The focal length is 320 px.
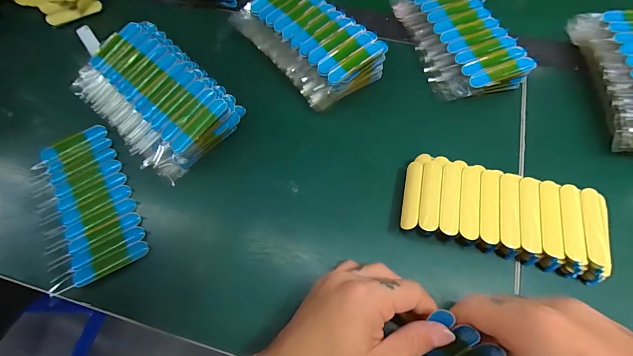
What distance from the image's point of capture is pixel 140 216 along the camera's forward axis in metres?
0.293

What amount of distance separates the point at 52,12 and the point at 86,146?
0.214 m

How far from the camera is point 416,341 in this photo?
200 mm

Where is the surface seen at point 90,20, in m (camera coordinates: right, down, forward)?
(-0.272, -0.190, 0.389)

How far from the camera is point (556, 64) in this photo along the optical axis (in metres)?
0.351

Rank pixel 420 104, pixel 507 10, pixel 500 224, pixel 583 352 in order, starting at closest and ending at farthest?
pixel 583 352 < pixel 500 224 < pixel 420 104 < pixel 507 10

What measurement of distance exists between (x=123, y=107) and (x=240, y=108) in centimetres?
10.7

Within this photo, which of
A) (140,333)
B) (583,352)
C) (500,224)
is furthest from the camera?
(140,333)

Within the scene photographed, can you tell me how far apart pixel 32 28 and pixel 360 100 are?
0.533m

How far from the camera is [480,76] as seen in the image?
313mm

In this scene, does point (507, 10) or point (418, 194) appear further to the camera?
point (507, 10)

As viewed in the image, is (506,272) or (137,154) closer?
(506,272)

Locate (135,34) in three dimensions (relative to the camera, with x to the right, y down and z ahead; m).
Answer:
(-0.181, -0.143, 0.323)

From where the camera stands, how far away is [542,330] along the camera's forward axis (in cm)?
15.4

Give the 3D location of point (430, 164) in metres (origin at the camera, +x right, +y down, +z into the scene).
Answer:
(0.097, -0.011, 0.275)

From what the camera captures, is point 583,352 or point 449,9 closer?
point 583,352

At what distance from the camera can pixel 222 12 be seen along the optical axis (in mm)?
390

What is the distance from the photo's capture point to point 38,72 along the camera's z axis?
1.686 feet

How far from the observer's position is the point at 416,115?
1.056ft

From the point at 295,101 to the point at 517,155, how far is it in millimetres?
219

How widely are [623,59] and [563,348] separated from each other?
0.289m

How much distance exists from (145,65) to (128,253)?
0.179 m

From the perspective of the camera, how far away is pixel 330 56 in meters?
0.316
